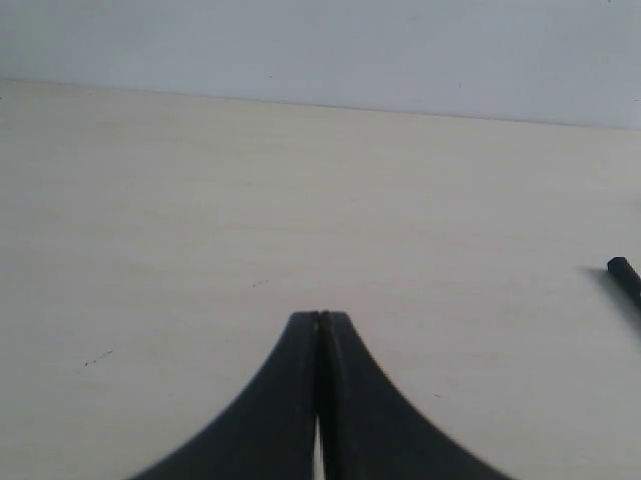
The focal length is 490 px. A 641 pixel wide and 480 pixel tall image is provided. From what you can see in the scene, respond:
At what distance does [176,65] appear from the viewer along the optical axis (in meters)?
0.61

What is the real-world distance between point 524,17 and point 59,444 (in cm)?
60.2

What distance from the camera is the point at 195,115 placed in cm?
60.6

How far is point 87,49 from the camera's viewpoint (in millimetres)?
603

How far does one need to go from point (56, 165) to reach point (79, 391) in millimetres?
276

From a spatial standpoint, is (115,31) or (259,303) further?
(115,31)

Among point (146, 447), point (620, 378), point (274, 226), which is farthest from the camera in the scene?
point (274, 226)

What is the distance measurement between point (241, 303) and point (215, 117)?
31.8 cm

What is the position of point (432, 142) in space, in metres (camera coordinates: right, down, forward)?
(0.138, -0.092, 0.601)

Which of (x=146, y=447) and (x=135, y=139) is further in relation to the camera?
(x=135, y=139)

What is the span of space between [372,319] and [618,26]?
19.18 inches

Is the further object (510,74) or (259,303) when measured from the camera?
(510,74)

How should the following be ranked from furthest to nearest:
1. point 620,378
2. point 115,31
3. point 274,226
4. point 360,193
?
point 115,31, point 360,193, point 274,226, point 620,378

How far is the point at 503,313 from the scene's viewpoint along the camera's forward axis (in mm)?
373

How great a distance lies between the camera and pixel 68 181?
0.47m

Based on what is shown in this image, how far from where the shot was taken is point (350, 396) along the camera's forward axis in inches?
3.15

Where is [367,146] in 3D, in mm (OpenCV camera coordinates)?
(57, -84, 578)

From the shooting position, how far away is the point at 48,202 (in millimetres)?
441

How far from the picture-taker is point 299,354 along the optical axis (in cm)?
9.3

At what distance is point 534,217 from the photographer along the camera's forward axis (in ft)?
1.59

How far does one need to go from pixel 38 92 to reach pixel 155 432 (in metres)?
0.51

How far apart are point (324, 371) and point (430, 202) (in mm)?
413

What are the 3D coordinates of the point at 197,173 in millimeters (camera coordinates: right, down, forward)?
(-123, -45, 501)
